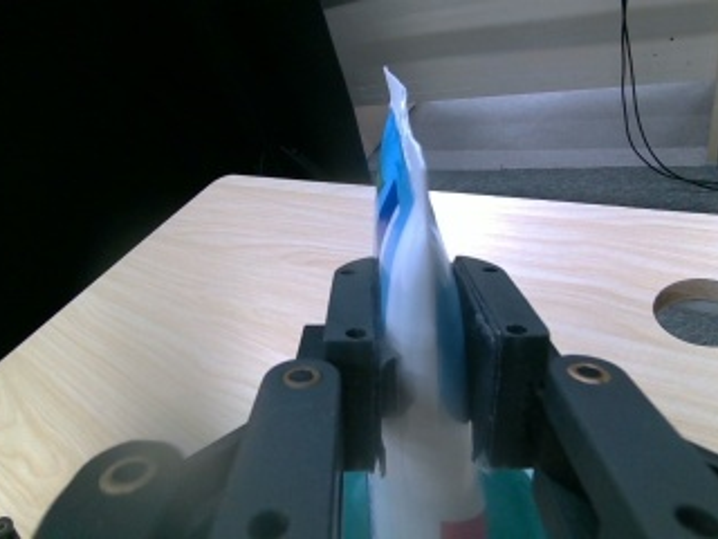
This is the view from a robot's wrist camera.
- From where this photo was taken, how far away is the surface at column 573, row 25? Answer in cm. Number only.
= 123.8
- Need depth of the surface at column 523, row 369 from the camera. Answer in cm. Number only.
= 7.7
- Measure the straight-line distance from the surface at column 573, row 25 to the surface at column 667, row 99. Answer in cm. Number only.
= 31.7
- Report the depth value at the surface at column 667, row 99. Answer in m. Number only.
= 1.253
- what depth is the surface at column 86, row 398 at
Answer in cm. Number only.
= 40.2
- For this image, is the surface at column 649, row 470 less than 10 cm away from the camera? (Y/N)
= Y
